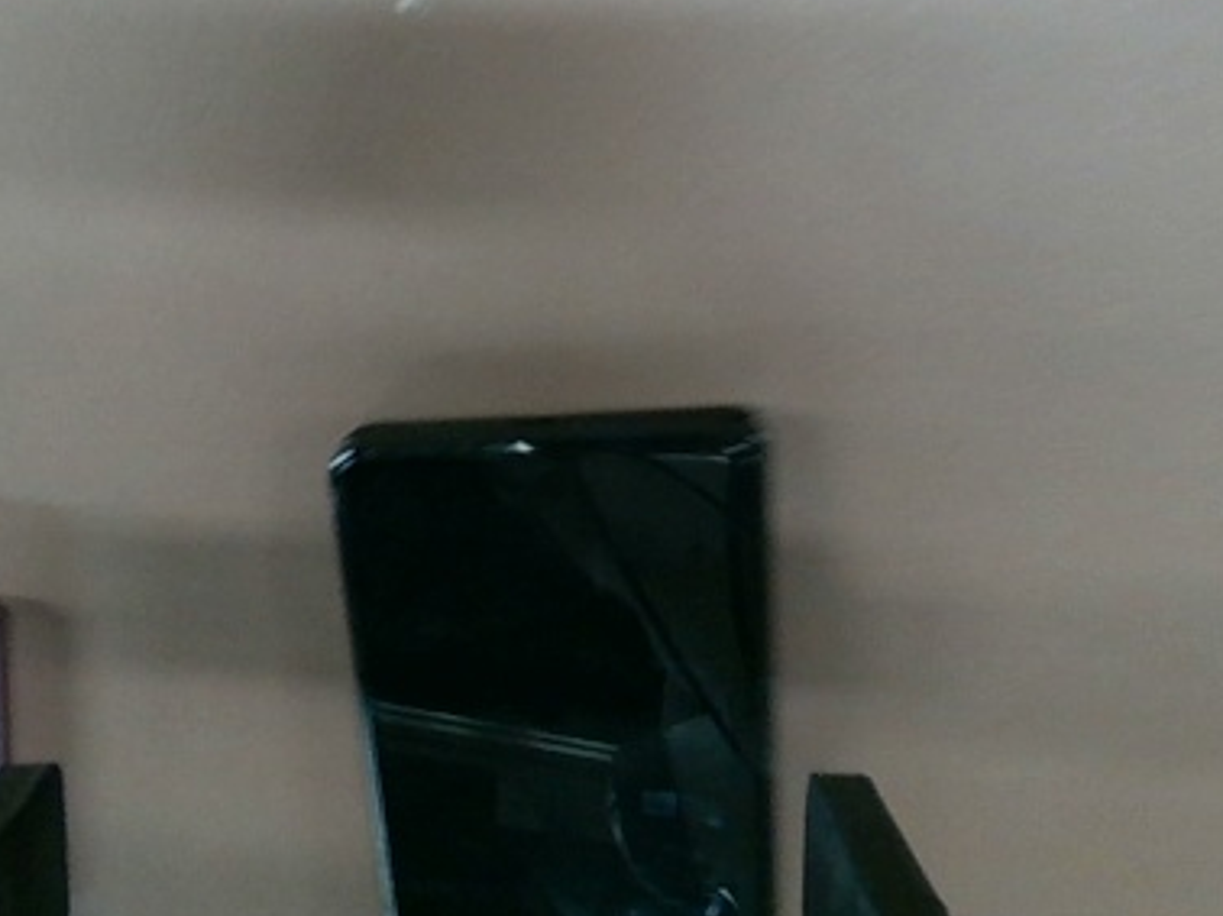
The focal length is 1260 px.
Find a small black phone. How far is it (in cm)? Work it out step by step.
Location: (554, 577)
Edge pixels: (370, 757), (768, 746)
Size in pixels = √((768 − 370)² + (757 − 746)²) = 398 px
Physical size ≈ 6.7 cm
Depth = focal length × physical size ÷ size in pixels = 1260 × 6.7 ÷ 398 = 21.2 cm
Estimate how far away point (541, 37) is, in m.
0.189
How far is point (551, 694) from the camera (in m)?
0.207
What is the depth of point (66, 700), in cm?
23.3
